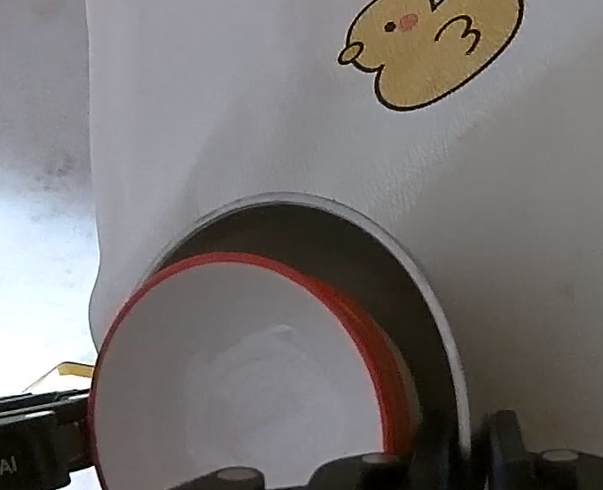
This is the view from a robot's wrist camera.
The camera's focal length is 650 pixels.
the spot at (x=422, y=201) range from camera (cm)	21.1
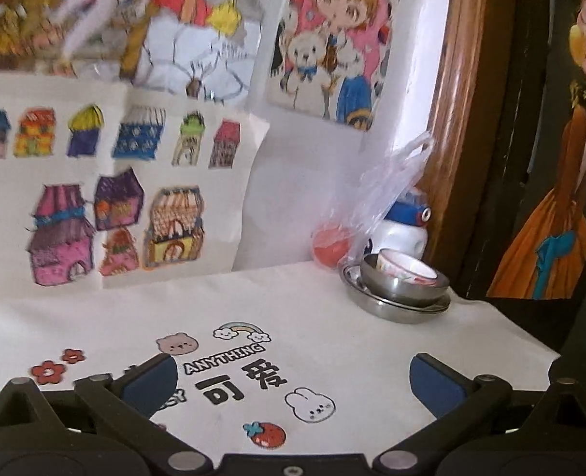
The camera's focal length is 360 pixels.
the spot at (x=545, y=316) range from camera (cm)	105.8
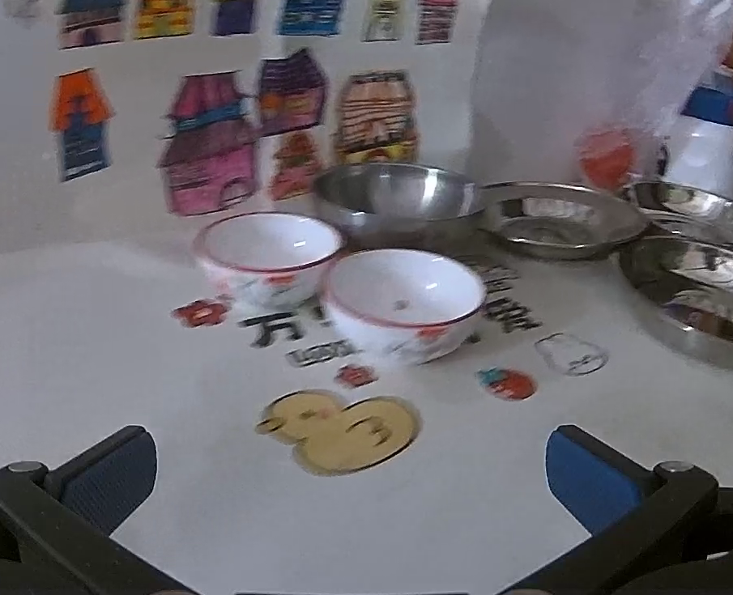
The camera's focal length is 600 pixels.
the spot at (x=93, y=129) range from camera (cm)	39.9
